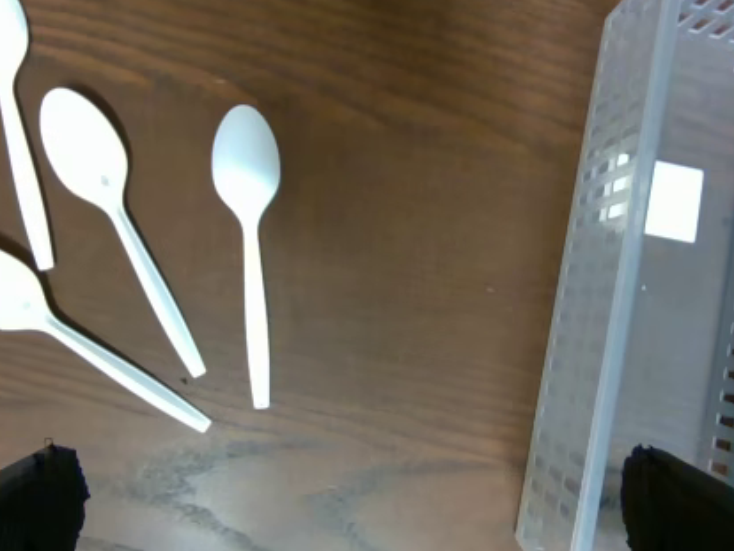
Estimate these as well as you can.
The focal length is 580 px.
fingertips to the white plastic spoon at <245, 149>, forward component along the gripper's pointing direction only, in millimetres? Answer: roughly 246 millimeters
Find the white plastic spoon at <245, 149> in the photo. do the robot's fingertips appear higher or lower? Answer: lower
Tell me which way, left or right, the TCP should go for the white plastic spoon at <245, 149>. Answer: left
